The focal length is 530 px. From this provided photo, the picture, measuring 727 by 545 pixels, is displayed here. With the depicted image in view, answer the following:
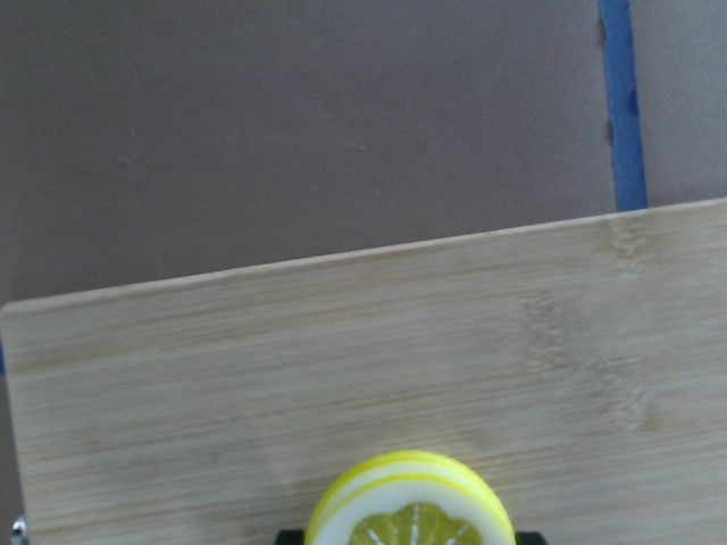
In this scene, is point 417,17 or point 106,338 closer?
point 106,338

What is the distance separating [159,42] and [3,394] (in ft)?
0.41

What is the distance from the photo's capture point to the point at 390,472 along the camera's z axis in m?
0.13

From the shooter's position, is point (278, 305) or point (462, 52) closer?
point (278, 305)

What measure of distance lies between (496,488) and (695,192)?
0.12 meters

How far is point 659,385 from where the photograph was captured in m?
0.16

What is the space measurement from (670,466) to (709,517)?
0.02 meters

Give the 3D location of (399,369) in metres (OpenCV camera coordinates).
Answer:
(0.010, 0.029, 0.154)

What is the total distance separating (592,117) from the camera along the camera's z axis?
6.91 inches

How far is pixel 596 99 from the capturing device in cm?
17.5

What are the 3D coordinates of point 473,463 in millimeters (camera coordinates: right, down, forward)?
(32, 57, 155)

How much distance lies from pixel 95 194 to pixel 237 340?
0.07 m

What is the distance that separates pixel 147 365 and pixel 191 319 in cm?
1.8

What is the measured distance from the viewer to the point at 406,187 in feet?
0.57

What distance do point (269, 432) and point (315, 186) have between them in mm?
78

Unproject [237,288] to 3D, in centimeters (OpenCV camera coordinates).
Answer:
(-3.7, 0.5, 15.3)

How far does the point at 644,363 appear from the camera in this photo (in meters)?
0.16

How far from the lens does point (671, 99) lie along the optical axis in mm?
176

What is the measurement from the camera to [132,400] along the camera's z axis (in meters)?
0.15

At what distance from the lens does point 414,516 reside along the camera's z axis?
0.13 metres

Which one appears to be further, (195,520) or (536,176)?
(536,176)
